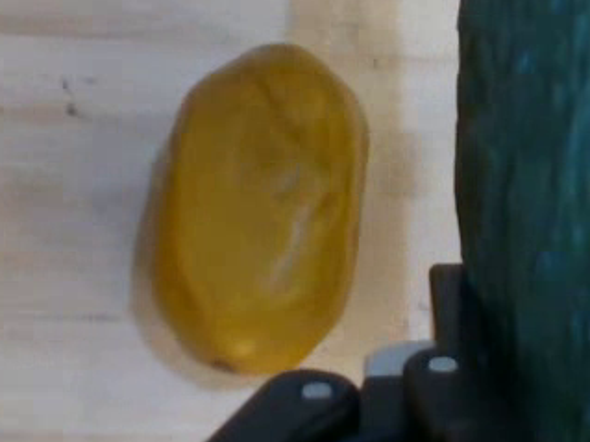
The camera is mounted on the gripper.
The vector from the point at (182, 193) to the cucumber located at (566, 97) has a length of 14.9 centimeters.
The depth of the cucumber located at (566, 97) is 15.2 centimeters.
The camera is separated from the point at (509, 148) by 15.6 centimeters.
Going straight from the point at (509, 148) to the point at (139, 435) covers 19.5 centimeters.
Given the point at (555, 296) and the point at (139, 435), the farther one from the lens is the point at (139, 435).
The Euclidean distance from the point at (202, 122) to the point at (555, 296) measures 15.4 centimeters.
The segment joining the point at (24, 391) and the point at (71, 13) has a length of 11.6 centimeters.
